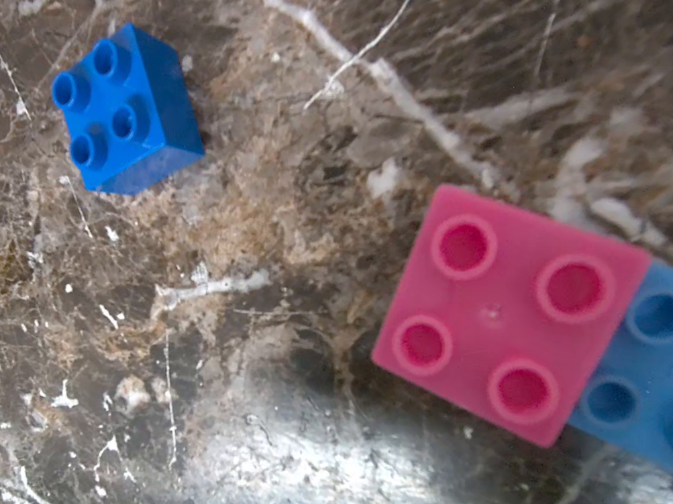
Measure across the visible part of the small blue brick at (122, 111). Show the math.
True size ≈ 3.6 cm
Edges: (68, 128), (187, 92)
Size in the image = √((187 − 68)² + (128 − 92)²) = 124 px
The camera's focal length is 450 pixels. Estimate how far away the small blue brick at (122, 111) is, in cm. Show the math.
Depth = focal length × true size / size in the image = 450 × 3.6 / 124 = 13.1 cm
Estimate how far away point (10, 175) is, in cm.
17.3
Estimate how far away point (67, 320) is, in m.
0.171
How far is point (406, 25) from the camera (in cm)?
10.8
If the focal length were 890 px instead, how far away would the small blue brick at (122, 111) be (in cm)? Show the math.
Depth = focal length × true size / size in the image = 890 × 3.6 / 124 = 25.8 cm
